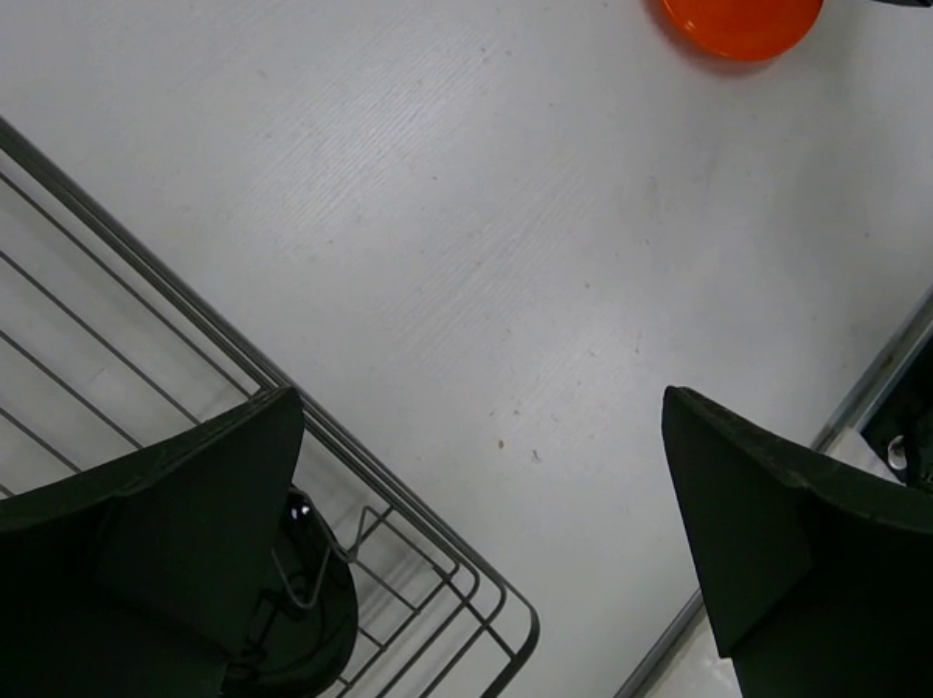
Query: distance from fingertips to the dish rack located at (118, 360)? I need it in mm. Roughly is fine. Number only.
Result: 297
